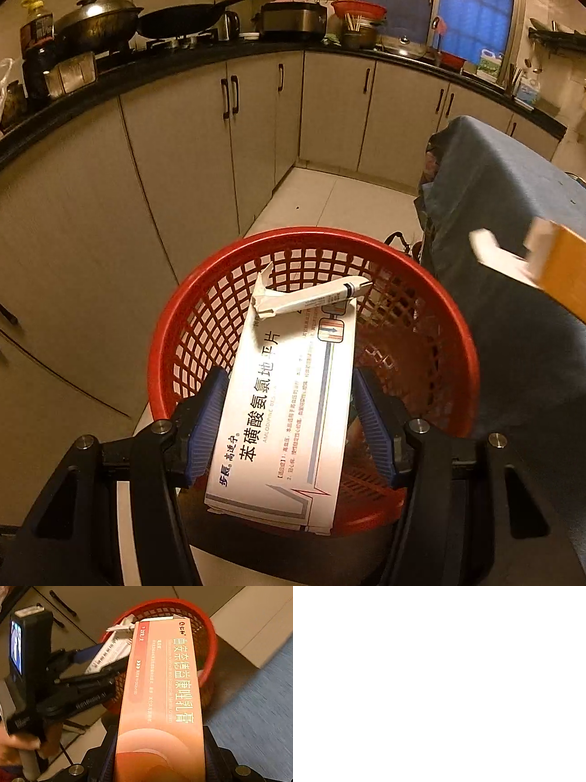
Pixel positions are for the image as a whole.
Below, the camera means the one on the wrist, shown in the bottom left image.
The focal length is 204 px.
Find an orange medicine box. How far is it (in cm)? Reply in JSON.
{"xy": [161, 747], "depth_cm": 9.8}
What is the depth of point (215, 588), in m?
0.950
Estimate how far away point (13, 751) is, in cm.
19.9
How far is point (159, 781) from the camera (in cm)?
8.8
